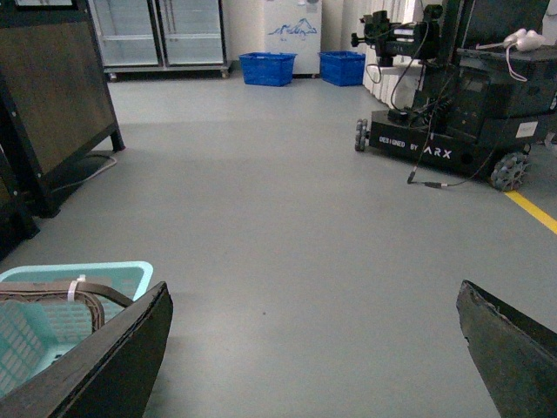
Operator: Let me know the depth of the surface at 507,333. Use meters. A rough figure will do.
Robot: 0.08
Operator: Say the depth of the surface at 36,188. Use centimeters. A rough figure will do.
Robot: 119
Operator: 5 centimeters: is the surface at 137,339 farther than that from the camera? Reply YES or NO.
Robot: YES
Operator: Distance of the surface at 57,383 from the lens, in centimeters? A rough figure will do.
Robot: 6
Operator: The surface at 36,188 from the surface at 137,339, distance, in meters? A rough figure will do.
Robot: 1.38
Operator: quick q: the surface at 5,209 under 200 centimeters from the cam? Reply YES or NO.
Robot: YES
